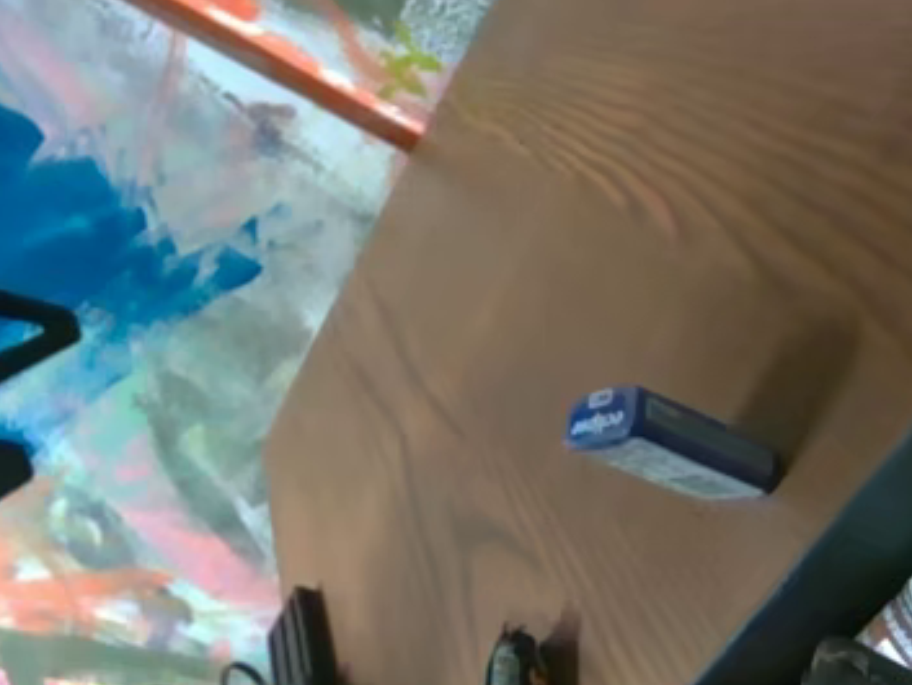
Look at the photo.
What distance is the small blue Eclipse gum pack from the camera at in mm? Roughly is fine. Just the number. 308
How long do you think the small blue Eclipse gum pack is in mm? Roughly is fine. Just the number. 83
